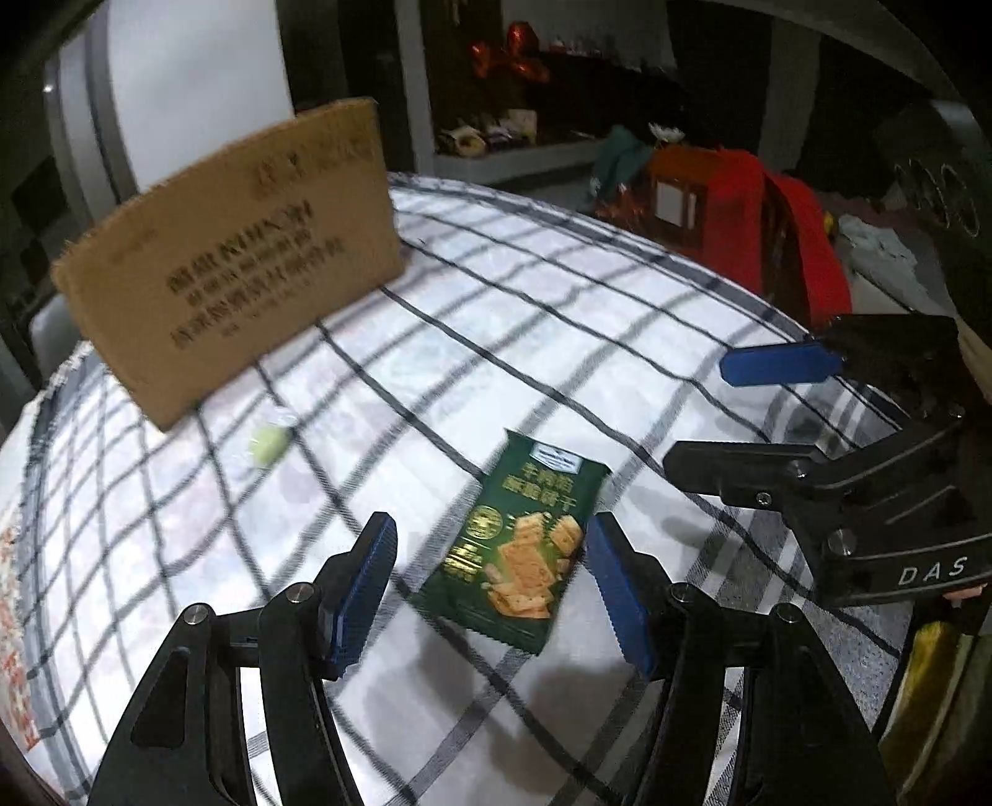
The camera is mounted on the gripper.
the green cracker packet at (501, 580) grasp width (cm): 5
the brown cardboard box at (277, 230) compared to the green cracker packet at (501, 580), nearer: green cracker packet
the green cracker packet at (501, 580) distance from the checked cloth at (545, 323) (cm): 17
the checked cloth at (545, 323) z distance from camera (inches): 9
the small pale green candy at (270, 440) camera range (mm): 180
